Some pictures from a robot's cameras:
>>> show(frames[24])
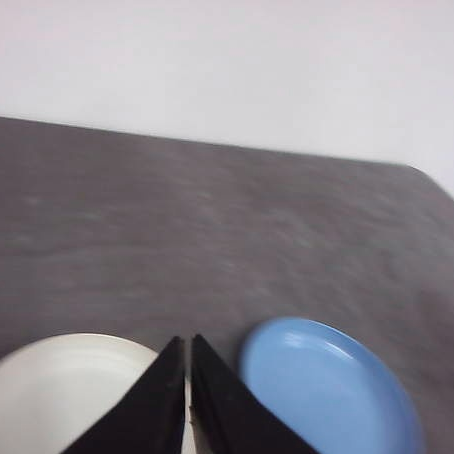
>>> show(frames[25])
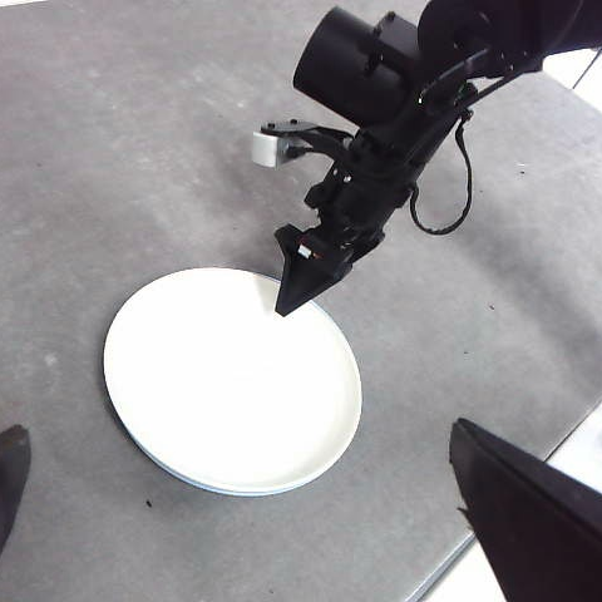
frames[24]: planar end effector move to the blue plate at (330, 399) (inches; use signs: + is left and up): [-6.0, -10.4]
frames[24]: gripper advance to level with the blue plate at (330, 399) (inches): 11.7
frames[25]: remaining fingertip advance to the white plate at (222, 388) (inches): 11.6
